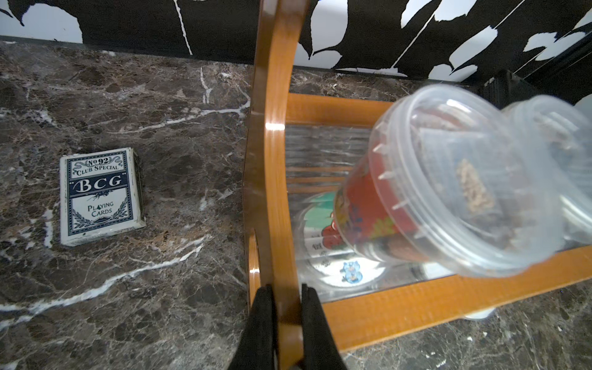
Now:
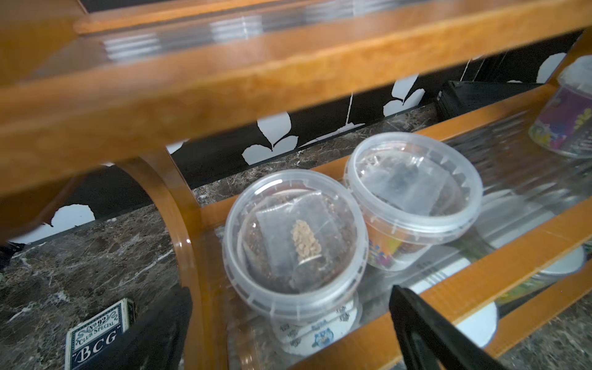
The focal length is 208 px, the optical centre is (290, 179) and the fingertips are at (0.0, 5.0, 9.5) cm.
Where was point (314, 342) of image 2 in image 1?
[343, 269]
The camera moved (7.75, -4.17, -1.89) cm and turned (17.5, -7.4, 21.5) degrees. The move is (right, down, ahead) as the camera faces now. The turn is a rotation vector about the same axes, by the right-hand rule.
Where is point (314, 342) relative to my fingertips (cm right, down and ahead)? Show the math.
Match in image 1: (343, 269)
Lens distortion: small
With the camera's turn undone = (343, 269) rotated by (-17.5, 7.4, -21.5) degrees = (438, 325)
Shift in x = 438 - 314 = 124 px
Pixels from centre = 438 - 290 = 148 px
Depth = (focal length × move right - pixels from centre × move ahead) / shift = (208 × 7.75 - 148 × (-1.89)) / 124 = (1612 - (-279.72)) / 124 = 1891.72 / 124 = 15.3 cm
Right of the camera ≈ 1.8 cm
Down from the camera ≈ 11.3 cm
Offset = (right, down, depth) - fingertips = (1.8, 11.3, 15.3) - (0.0, 5.0, 9.5) = (1.8, 6.3, 5.8) cm
Between the fingers? no
